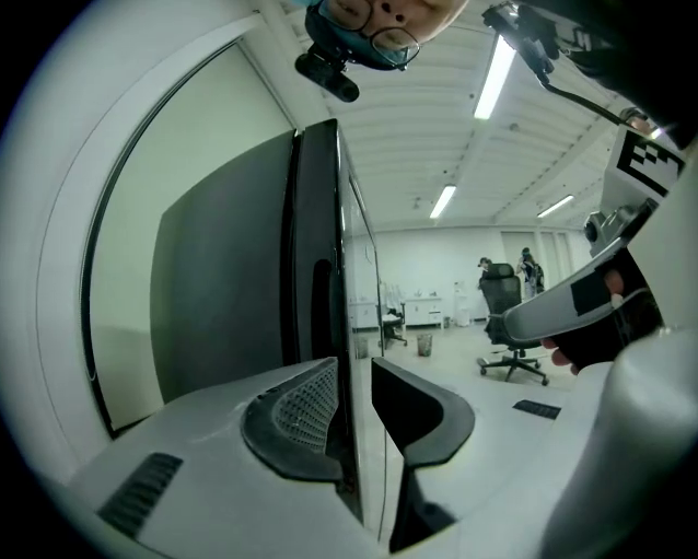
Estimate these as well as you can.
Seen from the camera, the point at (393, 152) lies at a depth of 2.109m.
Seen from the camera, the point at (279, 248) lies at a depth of 0.127m.
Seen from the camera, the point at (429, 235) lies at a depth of 4.426m.
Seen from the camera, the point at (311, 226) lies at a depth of 0.118m.
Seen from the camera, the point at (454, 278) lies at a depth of 4.061m.
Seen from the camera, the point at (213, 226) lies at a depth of 0.143m.
